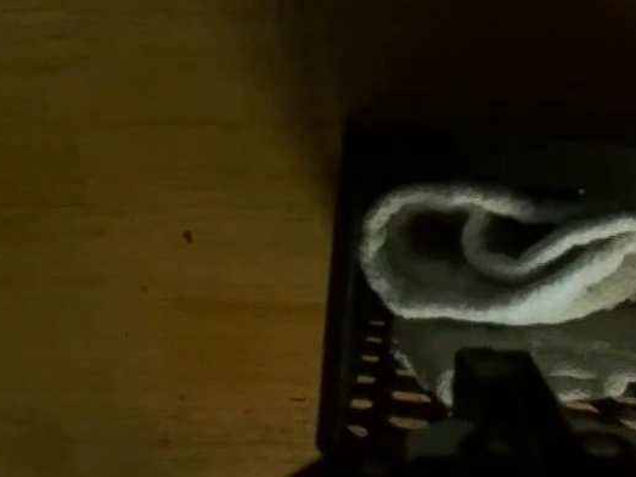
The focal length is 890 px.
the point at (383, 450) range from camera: 12.3 centimetres
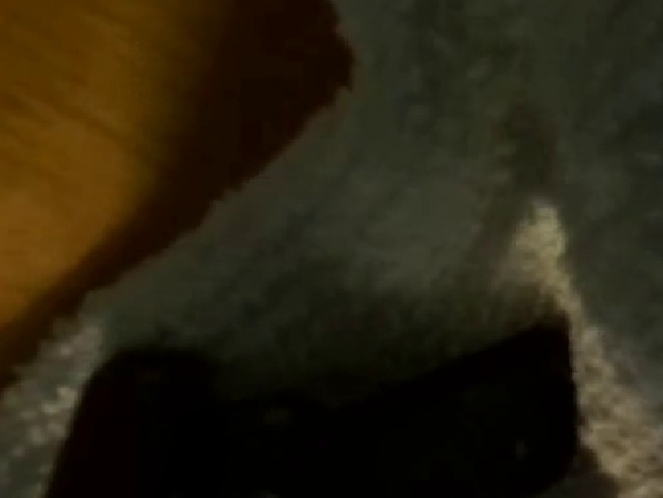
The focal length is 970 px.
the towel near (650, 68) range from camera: 11.6 centimetres
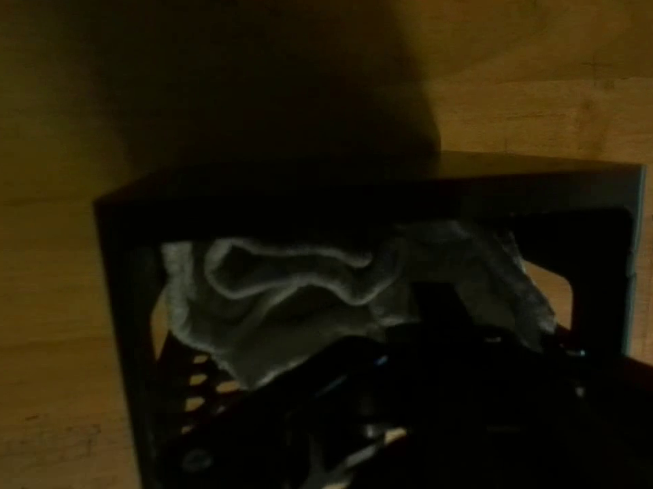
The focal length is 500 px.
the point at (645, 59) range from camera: 25.6 centimetres
